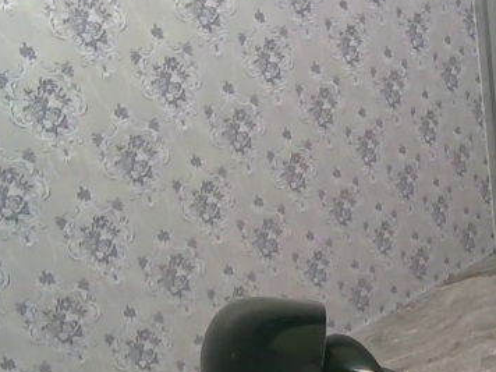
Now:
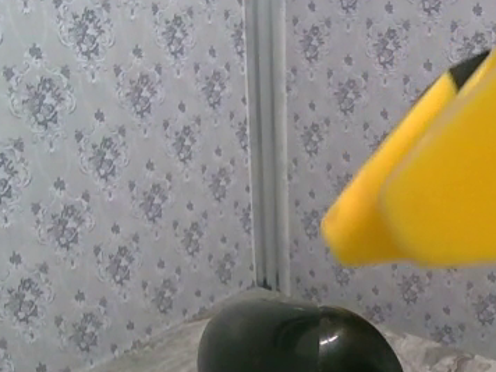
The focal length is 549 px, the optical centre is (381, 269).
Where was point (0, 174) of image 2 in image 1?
[297, 170]
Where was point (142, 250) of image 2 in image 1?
[400, 223]
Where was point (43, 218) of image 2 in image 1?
[326, 201]
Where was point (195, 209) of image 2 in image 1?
[441, 184]
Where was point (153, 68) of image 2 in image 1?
[401, 64]
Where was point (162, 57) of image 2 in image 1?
[407, 53]
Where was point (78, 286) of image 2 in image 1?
[353, 256]
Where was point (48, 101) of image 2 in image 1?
[325, 106]
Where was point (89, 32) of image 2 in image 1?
[351, 44]
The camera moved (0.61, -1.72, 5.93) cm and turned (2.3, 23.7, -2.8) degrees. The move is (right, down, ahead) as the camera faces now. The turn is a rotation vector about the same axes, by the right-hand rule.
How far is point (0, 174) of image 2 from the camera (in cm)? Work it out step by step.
Match in image 1: (297, 170)
Lens distortion: too large to triangulate
Estimated depth: about 51.9 cm
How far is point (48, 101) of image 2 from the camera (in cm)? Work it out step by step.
Match in image 1: (325, 106)
Lens distortion: too large to triangulate
Estimated depth: about 54.3 cm
